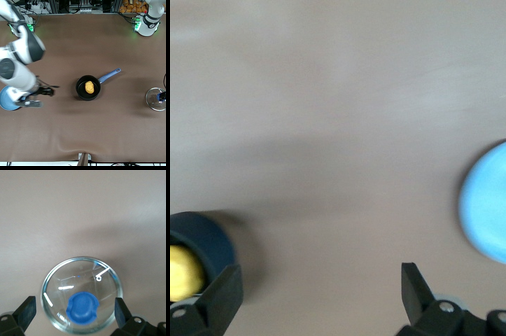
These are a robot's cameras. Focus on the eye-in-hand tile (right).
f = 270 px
### How far off is the potato located at [177, 271] from whoever took this picture in inches? Round it. Just the number.
16

### Estimate the distance between the camera and the pot located at [192, 238]. Report lengths in inches. Round it. Just the number.
14

### the depth at the spot at pixel [317, 80] in inches? Round it. Just the number.
16

### How far off is the spot at pixel [500, 271] from whoever took this picture in inches? Round it. Just the number.
17

### how far away is the spot at pixel [198, 33] from the camera in this shot
Report lengths in inches. Round it. Just the number.
16

### What distance separates the spot at pixel [269, 305] from the camera in inches? Round it. Just the number.
18

